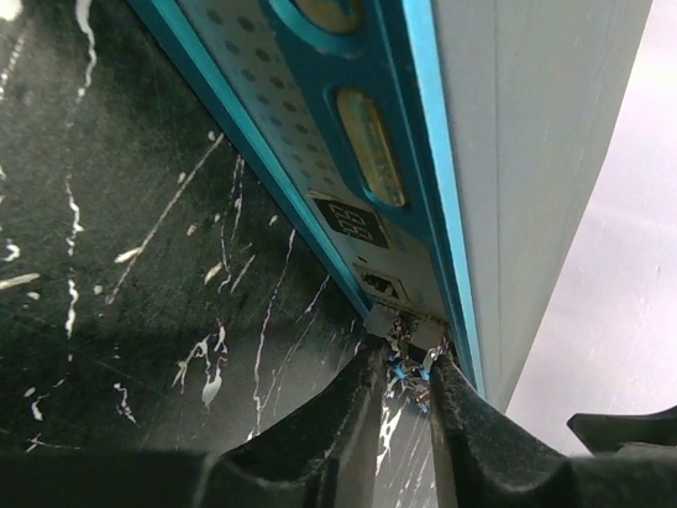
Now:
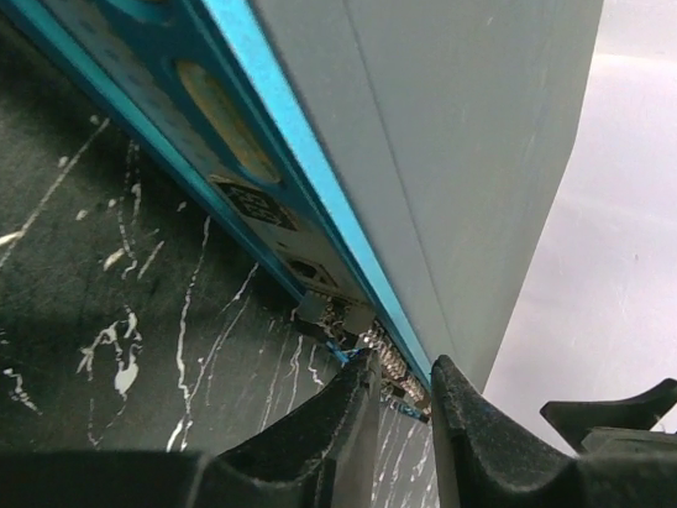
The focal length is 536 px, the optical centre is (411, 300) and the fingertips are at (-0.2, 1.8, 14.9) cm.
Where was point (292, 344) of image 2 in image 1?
[348, 355]
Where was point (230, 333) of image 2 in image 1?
[300, 344]
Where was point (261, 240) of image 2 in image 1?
[339, 253]
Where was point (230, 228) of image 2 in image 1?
[312, 241]
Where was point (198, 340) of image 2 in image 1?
[273, 352]
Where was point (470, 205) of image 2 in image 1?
[534, 222]
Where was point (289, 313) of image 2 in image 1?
[349, 325]
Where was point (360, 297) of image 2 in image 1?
[432, 312]
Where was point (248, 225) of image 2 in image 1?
[332, 239]
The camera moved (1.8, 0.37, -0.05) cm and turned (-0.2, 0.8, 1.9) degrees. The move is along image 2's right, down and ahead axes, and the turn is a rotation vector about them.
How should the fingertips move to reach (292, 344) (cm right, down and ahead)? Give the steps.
Same point in image 1: (348, 355)
Lens distortion: small
Without the rotation = (348, 355) rotated by (0.2, -0.8, -1.9) degrees = (342, 355)
Parallax in x = 342 - 292 = 50 px
Pixels from centre = 342 - 411 = -69 px
Depth = (focal length * move right - pixels from centre * move ahead) / parallax = (536 * 1.8 - (-69) * (-0.05)) / 50 = (964.8 - 3.45) / 50 = 961.35 / 50 = 19.2 cm
Right of the camera = (x - centre x) * depth / focal length = (292 - 411) * 19.2 / 536 = -4.3 cm
Down from the camera = (y - centre y) * depth / focal length = (344 - 300) * 19.2 / 536 = 1.6 cm
From the fingertips = (right, down, depth) - fingertips = (-4.3, 1.6, 19.2) - (-0.2, 1.8, 14.9) = (-4.1, -0.2, 4.3) cm
Between the fingers? no
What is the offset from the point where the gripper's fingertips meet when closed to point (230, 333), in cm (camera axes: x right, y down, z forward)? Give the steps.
Same point in image 1: (300, 344)
Lens distortion: small
Without the rotation = (300, 344) rotated by (0.2, -0.8, -1.9) degrees = (294, 346)
Parallax in x = 294 - 230 = 64 px
Pixels from centre = 294 - 411 = -117 px
Depth = (focal length * move right - pixels from centre * move ahead) / parallax = (536 * 1.8 - (-117) * (-0.05)) / 64 = (964.8 - 5.85) / 64 = 958.95 / 64 = 15.0 cm
Right of the camera = (x - centre x) * depth / focal length = (230 - 411) * 15.0 / 536 = -5.1 cm
Down from the camera = (y - centre y) * depth / focal length = (333 - 300) * 15.0 / 536 = 0.9 cm
From the fingertips = (right, down, depth) - fingertips = (-5.1, 0.9, 15.0) - (-0.2, 1.8, 14.9) = (-4.9, -0.9, 0.1) cm
Between the fingers? maybe
